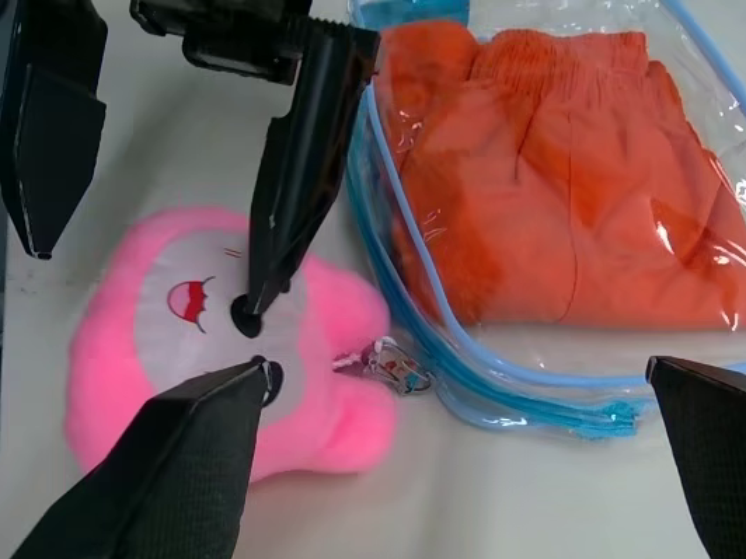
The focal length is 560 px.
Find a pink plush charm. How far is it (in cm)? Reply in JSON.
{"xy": [156, 329], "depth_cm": 13.8}
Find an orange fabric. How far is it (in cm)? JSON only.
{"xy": [574, 203], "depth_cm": 23.0}
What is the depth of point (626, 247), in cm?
22.4
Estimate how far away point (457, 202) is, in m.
0.217
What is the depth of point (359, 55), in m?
0.139
